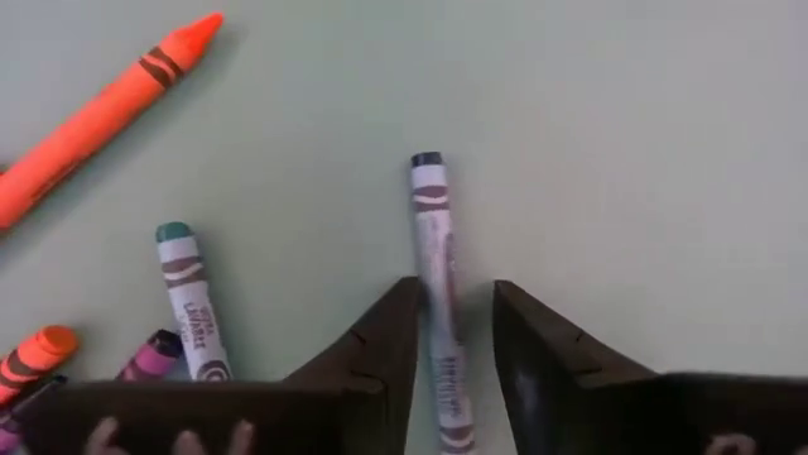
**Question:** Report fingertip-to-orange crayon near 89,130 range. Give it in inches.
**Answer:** 3.7 inches.

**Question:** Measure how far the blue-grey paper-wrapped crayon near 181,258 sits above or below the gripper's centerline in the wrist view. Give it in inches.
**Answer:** Up: 0.7 inches.

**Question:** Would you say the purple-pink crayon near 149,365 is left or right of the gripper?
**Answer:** Left.

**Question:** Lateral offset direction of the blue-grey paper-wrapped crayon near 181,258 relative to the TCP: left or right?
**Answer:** Left.

